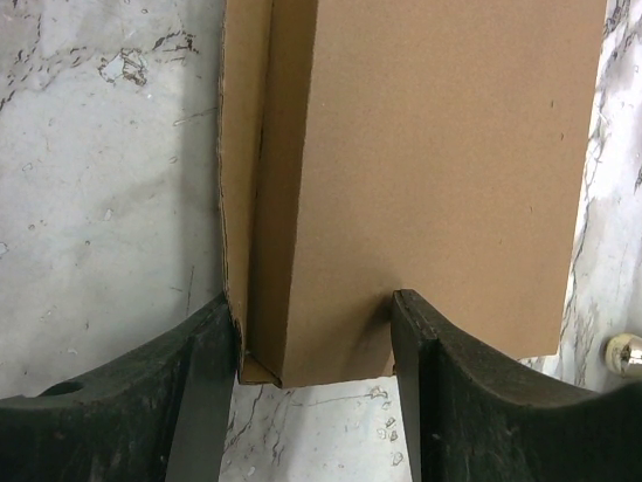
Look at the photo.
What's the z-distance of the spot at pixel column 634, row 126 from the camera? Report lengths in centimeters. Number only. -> 25.5
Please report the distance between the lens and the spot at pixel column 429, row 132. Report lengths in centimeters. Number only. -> 14.7
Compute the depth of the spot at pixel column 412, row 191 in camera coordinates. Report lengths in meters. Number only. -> 0.147
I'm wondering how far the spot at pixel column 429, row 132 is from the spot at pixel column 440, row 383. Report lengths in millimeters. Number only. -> 88
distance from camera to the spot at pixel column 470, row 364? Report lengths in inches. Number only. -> 3.3
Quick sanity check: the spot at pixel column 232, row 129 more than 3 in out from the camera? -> Yes.
